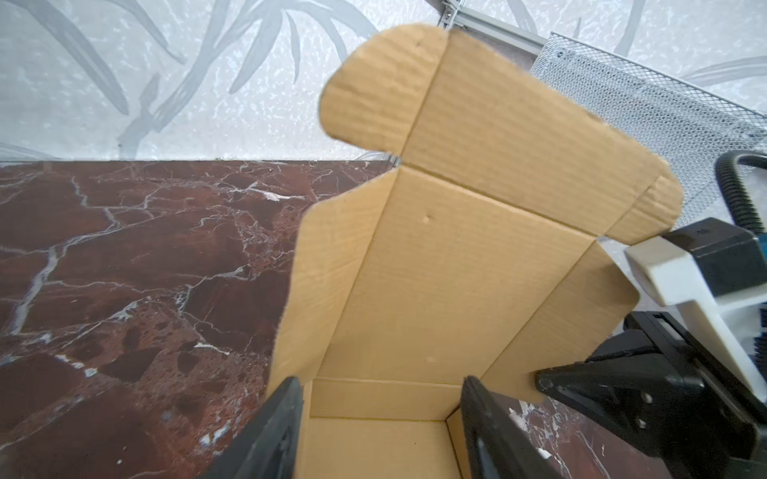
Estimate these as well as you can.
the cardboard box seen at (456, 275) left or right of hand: right
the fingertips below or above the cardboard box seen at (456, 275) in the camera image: below
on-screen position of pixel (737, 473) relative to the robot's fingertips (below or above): below
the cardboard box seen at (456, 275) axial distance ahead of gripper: 2.7 in
